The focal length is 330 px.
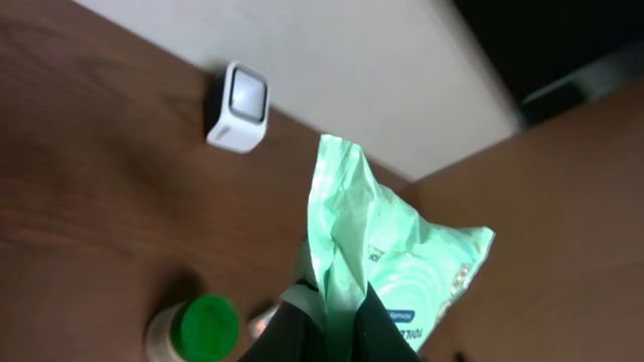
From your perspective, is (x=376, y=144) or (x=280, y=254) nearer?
(x=280, y=254)

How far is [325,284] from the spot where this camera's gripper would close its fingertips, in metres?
0.01

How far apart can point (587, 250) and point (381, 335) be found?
3.036ft

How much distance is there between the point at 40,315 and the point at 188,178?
0.23m

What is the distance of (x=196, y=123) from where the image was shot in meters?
0.52

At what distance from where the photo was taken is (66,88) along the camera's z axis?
393 millimetres

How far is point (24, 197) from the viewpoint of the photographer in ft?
1.06

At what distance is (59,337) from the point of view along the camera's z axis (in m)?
0.30

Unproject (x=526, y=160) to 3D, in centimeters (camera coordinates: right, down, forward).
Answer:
(55.8, -5.7, 89.5)

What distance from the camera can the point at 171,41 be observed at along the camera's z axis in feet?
1.72

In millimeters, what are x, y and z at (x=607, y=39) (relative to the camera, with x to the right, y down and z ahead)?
(588, -294, 673)

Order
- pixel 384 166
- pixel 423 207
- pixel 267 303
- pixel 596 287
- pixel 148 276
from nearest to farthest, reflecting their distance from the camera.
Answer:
pixel 148 276 < pixel 267 303 < pixel 596 287 < pixel 384 166 < pixel 423 207

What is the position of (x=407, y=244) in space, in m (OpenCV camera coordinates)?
(0.029, 0.022, 0.113)

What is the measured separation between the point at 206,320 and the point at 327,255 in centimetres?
30.6

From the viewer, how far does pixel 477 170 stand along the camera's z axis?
3.245 feet

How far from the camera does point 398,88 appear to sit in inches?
28.09

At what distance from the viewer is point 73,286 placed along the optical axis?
326mm

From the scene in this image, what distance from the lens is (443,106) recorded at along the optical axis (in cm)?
79.2

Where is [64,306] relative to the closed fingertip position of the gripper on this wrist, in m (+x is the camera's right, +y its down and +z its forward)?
(-0.252, 0.088, 0.219)

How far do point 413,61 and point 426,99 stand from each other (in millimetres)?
132

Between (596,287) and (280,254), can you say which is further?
(596,287)

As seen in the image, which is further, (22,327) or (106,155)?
(106,155)

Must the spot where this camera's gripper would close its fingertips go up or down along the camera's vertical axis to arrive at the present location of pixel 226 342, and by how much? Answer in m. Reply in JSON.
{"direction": "down", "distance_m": 0.136}

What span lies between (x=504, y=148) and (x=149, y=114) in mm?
911

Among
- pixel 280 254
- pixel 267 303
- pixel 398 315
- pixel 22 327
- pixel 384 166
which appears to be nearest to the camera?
pixel 398 315

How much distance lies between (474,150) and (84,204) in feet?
3.23

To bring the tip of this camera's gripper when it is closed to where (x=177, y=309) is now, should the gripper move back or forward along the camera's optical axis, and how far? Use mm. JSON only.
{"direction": "forward", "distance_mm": 250}
